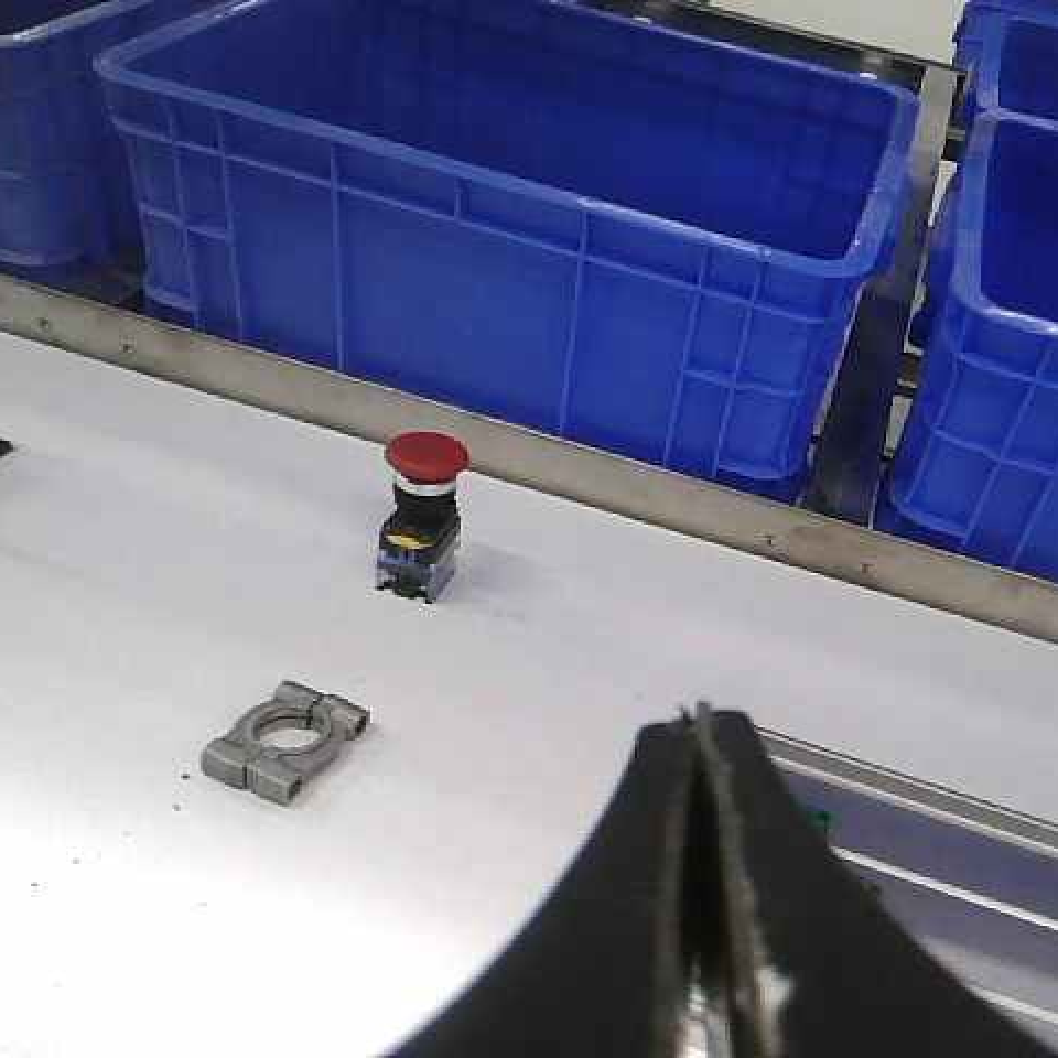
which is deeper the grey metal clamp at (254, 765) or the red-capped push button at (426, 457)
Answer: The red-capped push button.
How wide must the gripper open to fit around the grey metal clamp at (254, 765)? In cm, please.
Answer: 5.1 cm.
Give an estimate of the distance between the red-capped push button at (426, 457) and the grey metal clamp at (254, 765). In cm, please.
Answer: 16.0 cm.
